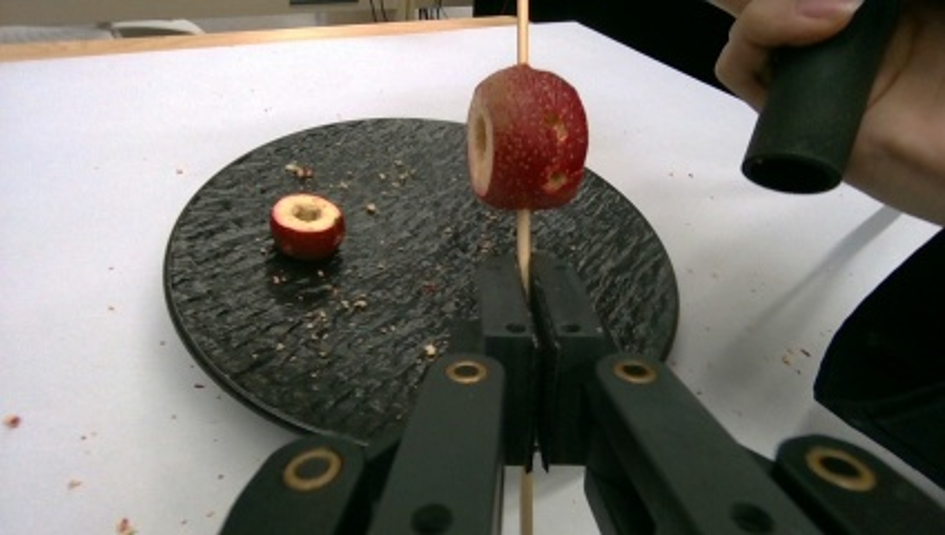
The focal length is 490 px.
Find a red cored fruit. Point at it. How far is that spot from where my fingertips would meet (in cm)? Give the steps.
Where the fingertips would meet: at (514, 299), depth ≈ 11.4 cm
Red cored fruit: at (527, 123), depth ≈ 8.0 cm
Ahead = object depth - fingertip depth = 8.0 - 11.4 = -3.4 cm
Right of the fingertips ≈ -0.1 cm
Down from the fingertips ≈ -3.1 cm
Total distance = √(ahead² + right² + down²) = √((-3.4)² + (-0.1)² + (-3.1)²) = 4.6 cm
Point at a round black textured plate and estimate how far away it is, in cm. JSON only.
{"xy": [313, 335], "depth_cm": 17.1}
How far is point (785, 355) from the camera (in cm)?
21.5
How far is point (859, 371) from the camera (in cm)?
15.3
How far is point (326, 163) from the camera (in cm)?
24.9
